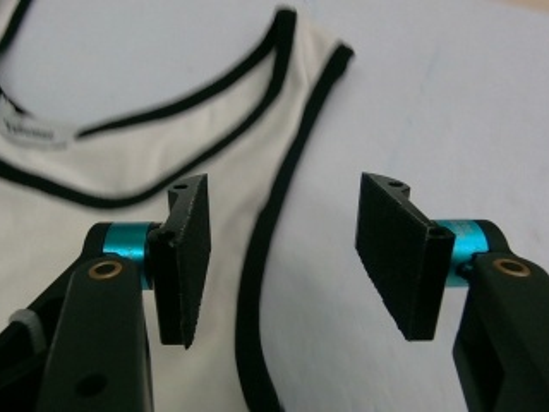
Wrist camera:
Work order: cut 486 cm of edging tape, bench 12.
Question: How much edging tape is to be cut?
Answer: The work order calls for 486 cm of edging tape.

Question: distance camera point (544, 91)
Answer: Maybe 7.4 inches.

Question: Guess how far point (198, 88) is from the lens.
Answer: Somewhere near 7.6 inches.

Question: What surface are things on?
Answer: They are on a plain, pale whitish surface.

Question: Tell me which of point (23, 98) and point (230, 189) is more distant from the lens.
Answer: It would be point (23, 98).

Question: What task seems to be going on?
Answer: Handling a garment with a gripper

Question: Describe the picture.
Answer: A black two-jawed gripper with shiny blue parts is open above a cream garment with black trim, lying on a pale surface.

Question: Estimate the distance from the camera to the neck label @ (31, 131).
Answer: Roughly 7.2 inches.

